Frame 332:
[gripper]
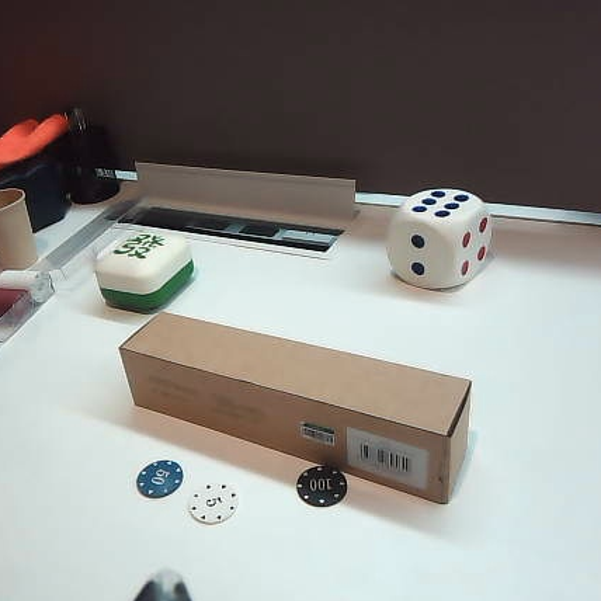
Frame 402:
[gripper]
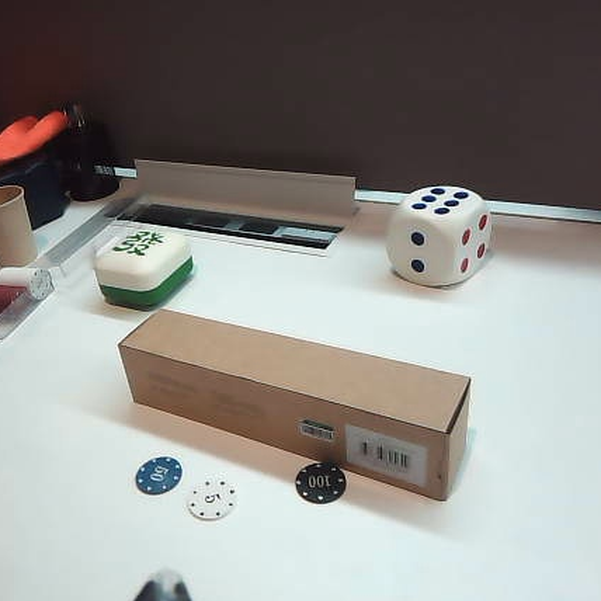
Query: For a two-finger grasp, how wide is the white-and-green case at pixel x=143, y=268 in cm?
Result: About 11.6 cm
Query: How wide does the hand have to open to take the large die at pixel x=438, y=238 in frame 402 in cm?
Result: About 10.9 cm
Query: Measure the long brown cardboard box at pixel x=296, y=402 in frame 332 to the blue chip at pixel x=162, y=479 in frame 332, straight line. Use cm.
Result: About 13.0 cm
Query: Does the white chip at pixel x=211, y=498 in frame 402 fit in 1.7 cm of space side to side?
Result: No
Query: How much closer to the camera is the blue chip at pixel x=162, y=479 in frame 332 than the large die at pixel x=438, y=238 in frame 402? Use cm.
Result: 12.2 cm
